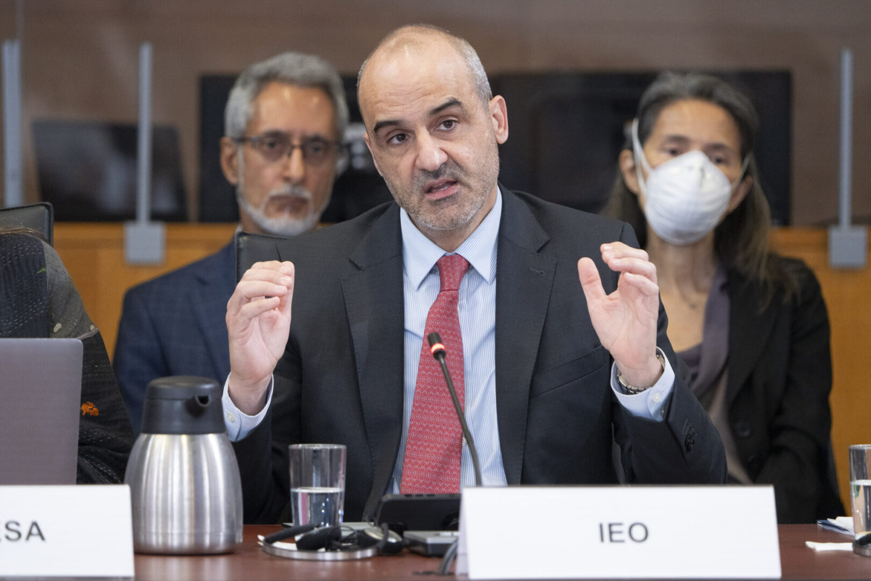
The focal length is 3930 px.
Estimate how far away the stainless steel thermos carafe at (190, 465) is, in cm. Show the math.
Endpoints: (179, 375), (186, 555)
Physical span ≈ 17.8 cm
Apparent span = √((186 − 179)² + (555 − 375)²) = 180 px
Depth = focal length × physical span / apparent span = 3930 × 17.8 / 180 = 388.6 cm
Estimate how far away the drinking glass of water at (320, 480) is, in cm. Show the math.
Endpoints: (321, 444), (321, 526)
Physical span ≈ 8.3 cm
Apparent span = 526 − 444 = 82 px
Depth = focal length × physical span / apparent span = 3930 × 8.3 / 82 = 397.8 cm
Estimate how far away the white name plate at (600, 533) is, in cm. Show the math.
Endpoints: (460, 531), (778, 531)
Physical span ≈ 30.8 cm
Apparent span = 778 − 460 = 318 px
Depth = focal length × physical span / apparent span = 3930 × 30.8 / 318 = 380.6 cm
